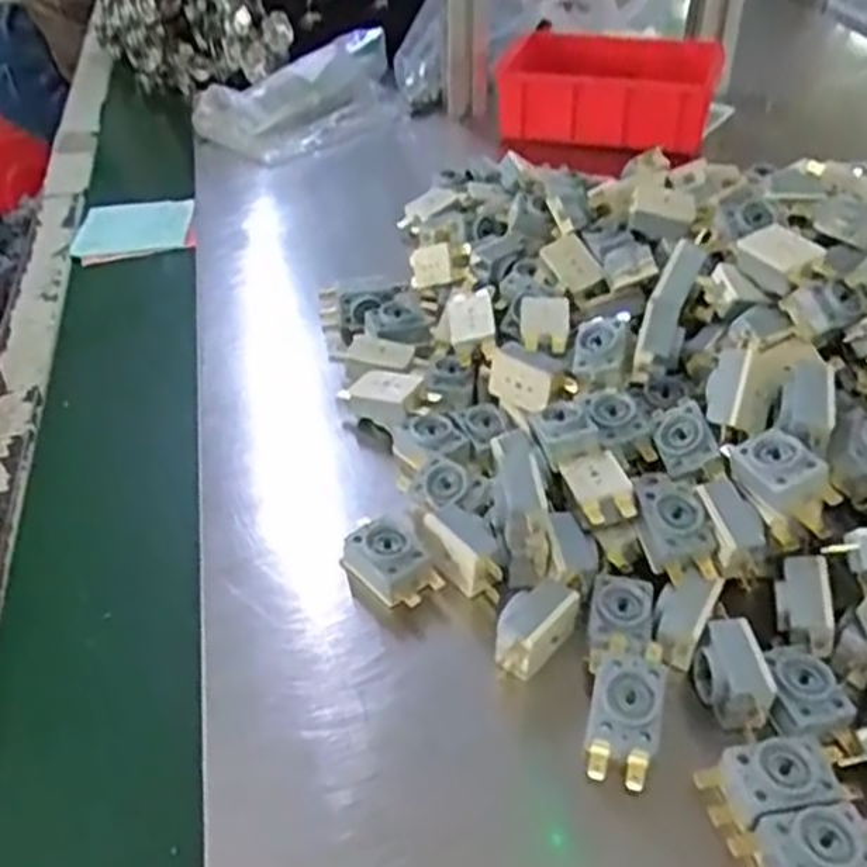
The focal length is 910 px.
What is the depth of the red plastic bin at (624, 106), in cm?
92.2
